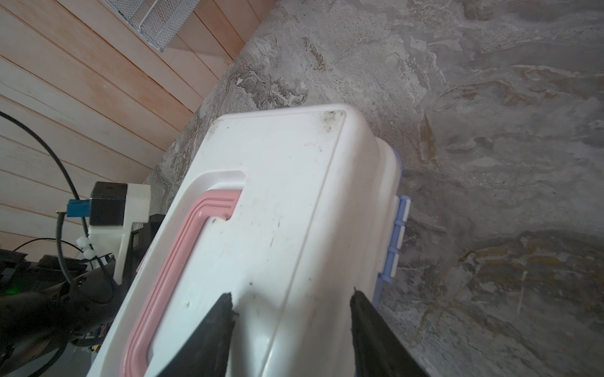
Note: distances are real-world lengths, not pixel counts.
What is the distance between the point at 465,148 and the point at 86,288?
14.98 inches

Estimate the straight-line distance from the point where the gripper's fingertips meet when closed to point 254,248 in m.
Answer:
0.028

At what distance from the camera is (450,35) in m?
0.235

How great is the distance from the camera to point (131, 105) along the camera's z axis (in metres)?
0.537

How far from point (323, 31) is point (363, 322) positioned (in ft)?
1.400

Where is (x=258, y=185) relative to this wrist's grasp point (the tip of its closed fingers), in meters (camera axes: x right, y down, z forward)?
(-0.016, -0.050, 0.026)

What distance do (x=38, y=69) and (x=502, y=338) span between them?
77.0cm

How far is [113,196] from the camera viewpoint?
0.634ft

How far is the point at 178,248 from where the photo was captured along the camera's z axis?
5.40 inches

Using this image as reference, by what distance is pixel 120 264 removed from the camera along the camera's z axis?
0.690 ft

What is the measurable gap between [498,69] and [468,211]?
0.133 m

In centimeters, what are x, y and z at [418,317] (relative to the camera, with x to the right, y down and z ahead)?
(9.8, 9.3, 15.6)

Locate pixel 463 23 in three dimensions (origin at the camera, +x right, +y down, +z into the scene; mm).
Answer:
(195, -168, 232)

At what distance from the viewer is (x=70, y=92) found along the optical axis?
18.36 inches

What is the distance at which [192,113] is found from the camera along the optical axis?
62.6 cm

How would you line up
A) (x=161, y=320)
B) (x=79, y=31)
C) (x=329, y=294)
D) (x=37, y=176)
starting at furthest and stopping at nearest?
(x=37, y=176) → (x=79, y=31) → (x=161, y=320) → (x=329, y=294)

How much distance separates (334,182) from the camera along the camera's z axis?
0.094m

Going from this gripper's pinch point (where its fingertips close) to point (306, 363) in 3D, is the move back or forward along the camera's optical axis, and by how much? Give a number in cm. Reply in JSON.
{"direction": "back", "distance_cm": 1.8}

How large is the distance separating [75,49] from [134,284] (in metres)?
0.560

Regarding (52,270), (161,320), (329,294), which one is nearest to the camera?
(329,294)

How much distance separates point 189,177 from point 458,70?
276 millimetres

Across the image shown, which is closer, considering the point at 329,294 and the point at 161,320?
the point at 329,294

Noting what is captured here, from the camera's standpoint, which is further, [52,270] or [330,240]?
[52,270]

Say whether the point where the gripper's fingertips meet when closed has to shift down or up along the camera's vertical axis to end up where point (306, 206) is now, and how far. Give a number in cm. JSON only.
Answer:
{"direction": "up", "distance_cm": 4.1}

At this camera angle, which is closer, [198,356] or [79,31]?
[198,356]

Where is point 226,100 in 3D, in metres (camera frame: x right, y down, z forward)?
(-0.137, -0.181, 0.478)

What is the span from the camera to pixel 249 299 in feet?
0.298
